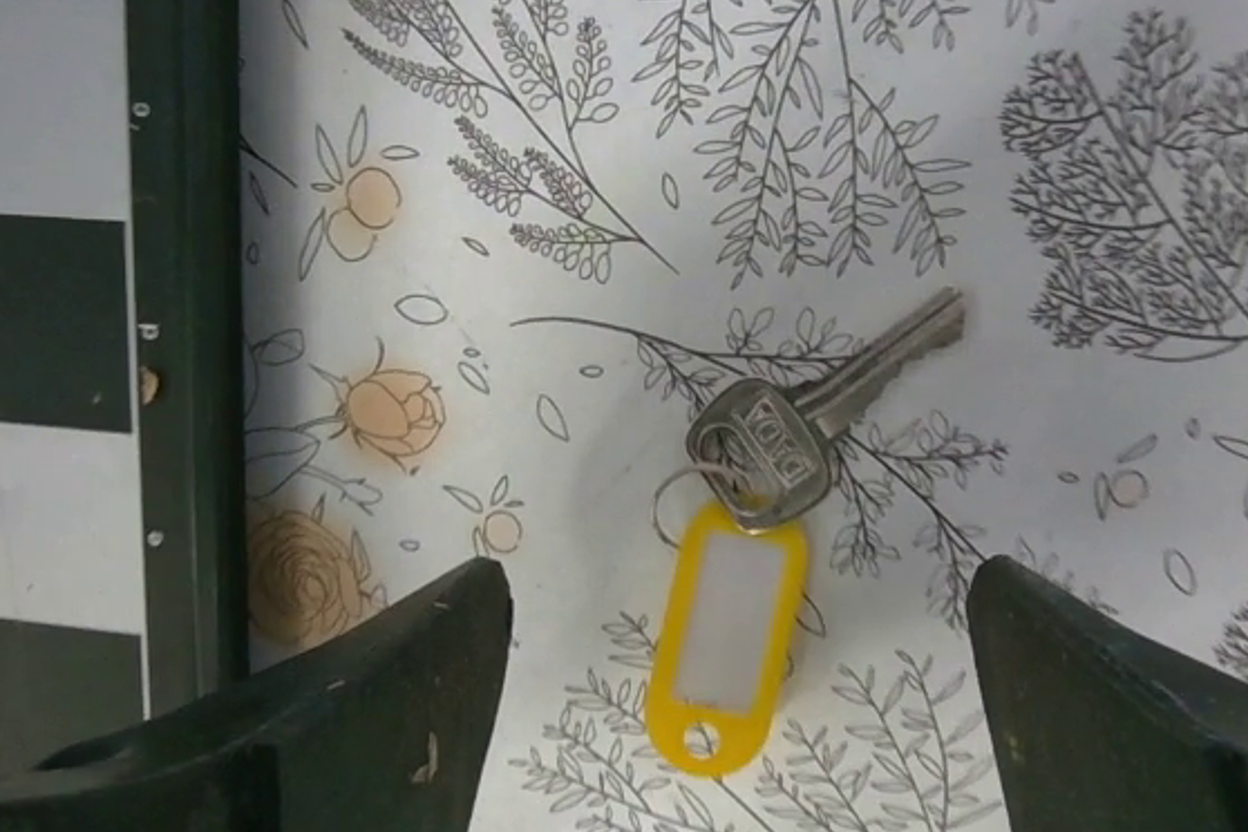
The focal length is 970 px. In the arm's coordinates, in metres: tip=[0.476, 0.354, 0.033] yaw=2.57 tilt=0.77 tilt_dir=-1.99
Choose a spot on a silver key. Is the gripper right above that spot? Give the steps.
Silver key: at (763, 432)
Where the gripper would land: (755, 548)
Offset right in the picture ≈ 0.001 m
Offset up in the picture ≈ 0.020 m
Picture right, in the arm's axes = (cos(yaw), sin(yaw)) = (cos(2.57), sin(2.57)) = (-0.841, 0.541)
Picture up, in the arm's axes = (-sin(yaw), cos(yaw)) = (-0.541, -0.841)
Move = offset right * picture right + offset up * picture up = 0.001 * (-0.841, 0.541) + 0.020 * (-0.541, -0.841) = (-0.012, -0.016) m
New position = tip + move = (0.476, 0.354) + (-0.012, -0.016) = (0.464, 0.338) m
Length of the move = sqrt((-0.012)^2 + (-0.016)^2) = 0.02000 m
Lined up (within 0.02 m)? 0.02000 >= 0.02, so no
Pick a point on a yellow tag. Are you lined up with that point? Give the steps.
Yellow tag: at (736, 589)
Where the gripper would land: (755, 548)
Offset right in the picture ≈ -0.004 m
Offset up in the picture ≈ -0.007 m
Picture right, in the arm's axes = (cos(yaw), sin(yaw)) = (cos(2.57), sin(2.57)) = (-0.841, 0.541)
Picture up, in the arm's axes = (-sin(yaw), cos(yaw)) = (-0.541, -0.841)
Move = offset right * picture right + offset up * picture up = -0.004 * (-0.841, 0.541) + (-0.007) * (-0.541, -0.841) = (0.007, 0.004) m
New position = tip + move = (0.476, 0.354) + (0.007, 0.004) = (0.483, 0.358) m
Length of the move = sqrt(0.007^2 + 0.004^2) = 0.008 m
Lined up (within 0.02 m)? 0.008 < 0.02, so yes
